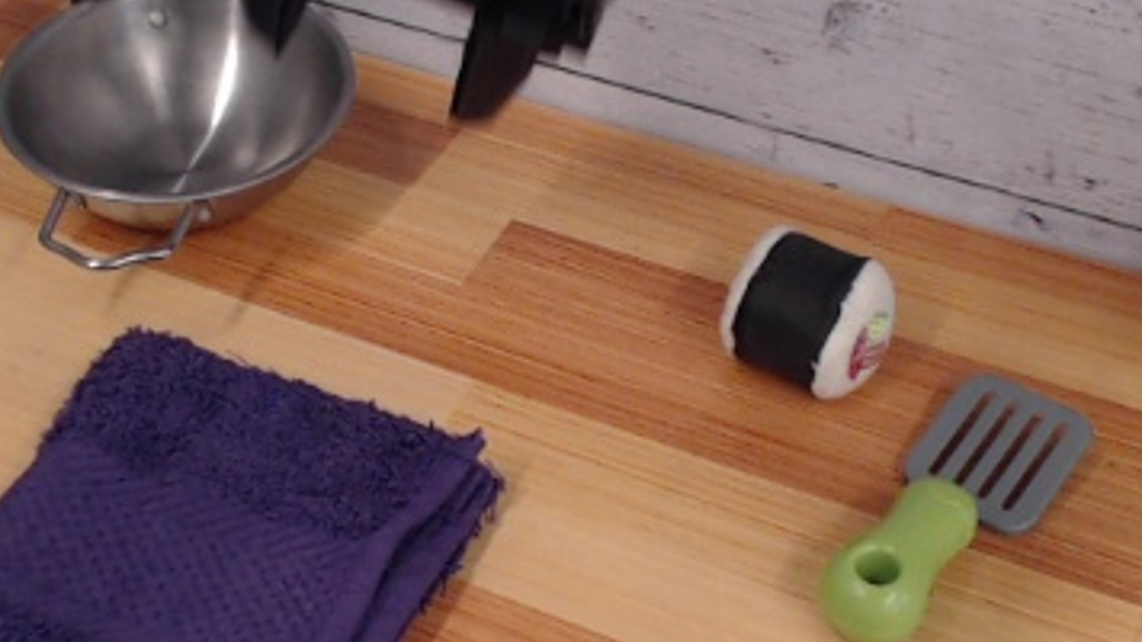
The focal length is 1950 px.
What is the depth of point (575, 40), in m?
0.474
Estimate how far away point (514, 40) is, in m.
0.466
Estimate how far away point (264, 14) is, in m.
0.494
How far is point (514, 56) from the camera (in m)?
0.472
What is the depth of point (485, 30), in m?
0.466
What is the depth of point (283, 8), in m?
0.493
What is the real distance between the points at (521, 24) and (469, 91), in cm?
3.3
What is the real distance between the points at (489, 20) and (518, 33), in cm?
0.8
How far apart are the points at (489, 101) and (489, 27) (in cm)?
3.1
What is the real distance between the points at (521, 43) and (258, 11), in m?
0.073
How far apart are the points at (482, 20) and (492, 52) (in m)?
0.008
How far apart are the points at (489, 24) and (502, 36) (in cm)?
0.4
